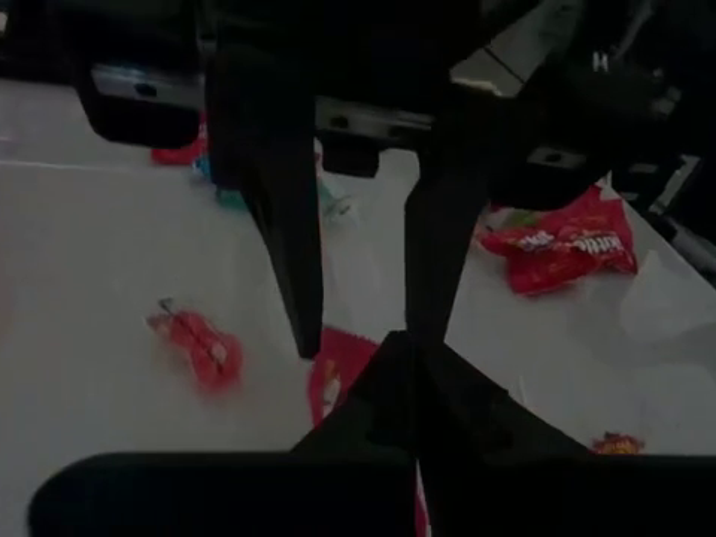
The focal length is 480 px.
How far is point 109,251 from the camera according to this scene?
0.301m

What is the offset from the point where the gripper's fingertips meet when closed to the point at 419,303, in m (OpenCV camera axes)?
(0.003, -0.010, 0.026)

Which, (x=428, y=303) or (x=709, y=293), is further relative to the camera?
(x=709, y=293)

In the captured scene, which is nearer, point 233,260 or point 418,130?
point 418,130

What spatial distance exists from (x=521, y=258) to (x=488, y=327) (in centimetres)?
6.8

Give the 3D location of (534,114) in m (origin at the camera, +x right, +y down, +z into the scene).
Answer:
(0.056, -0.049, 0.152)

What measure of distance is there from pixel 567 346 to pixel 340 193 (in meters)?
0.203

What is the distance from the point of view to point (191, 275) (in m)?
0.298

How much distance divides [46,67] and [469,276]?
16.64 inches

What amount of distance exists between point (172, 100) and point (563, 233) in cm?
31.0

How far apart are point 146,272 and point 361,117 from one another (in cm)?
19.2

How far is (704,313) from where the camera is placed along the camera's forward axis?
36.5 cm

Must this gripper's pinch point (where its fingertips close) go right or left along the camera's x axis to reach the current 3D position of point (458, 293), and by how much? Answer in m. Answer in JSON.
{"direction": "right", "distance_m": 0.056}

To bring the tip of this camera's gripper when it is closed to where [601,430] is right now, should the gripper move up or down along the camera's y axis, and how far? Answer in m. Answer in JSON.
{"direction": "down", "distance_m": 0.070}

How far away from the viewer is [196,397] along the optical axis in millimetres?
236

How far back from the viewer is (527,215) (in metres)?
0.380

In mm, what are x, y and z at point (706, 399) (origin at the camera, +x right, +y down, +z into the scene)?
(221, 83, 296)

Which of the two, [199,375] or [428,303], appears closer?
[428,303]

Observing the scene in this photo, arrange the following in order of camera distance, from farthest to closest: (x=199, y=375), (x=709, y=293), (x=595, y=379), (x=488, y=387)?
1. (x=709, y=293)
2. (x=595, y=379)
3. (x=199, y=375)
4. (x=488, y=387)

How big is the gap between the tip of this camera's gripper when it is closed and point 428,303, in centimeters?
2.9

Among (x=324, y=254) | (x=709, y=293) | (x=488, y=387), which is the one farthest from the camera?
(x=709, y=293)

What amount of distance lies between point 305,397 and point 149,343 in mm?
86

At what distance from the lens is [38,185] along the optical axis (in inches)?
13.22

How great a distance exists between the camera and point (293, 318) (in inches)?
5.11

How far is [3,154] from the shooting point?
1.169ft

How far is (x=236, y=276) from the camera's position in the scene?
11.98 inches

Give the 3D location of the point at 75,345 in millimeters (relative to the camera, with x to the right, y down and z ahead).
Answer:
(-142, 39, 246)
